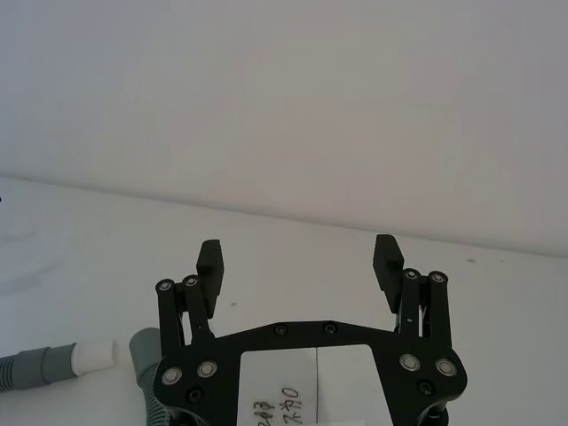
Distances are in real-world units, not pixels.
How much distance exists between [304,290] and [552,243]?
1.008 ft

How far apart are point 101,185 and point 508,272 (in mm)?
547

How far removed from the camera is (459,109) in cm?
34.5

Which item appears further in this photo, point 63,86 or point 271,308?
point 63,86

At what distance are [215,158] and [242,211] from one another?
82 mm

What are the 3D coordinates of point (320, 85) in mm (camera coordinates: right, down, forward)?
(37, -135, 369)

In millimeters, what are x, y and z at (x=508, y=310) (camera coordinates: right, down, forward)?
(218, 95, 338)

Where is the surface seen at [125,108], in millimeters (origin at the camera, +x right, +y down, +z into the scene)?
(-205, -134, 443)

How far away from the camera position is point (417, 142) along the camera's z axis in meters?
0.372

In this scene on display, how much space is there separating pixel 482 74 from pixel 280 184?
0.246 meters

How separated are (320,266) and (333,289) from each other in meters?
0.036

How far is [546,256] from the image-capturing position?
40.9 centimetres

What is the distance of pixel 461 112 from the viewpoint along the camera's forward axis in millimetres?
346

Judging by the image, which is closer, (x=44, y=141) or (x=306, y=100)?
(x=306, y=100)

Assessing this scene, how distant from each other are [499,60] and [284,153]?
0.235 m

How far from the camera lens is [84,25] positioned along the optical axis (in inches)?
15.41

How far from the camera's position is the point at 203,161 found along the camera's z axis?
45.8 centimetres

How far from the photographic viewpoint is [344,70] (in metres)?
0.356

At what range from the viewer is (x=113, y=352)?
0.270 metres

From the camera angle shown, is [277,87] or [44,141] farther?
[44,141]

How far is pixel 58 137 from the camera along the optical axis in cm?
48.9
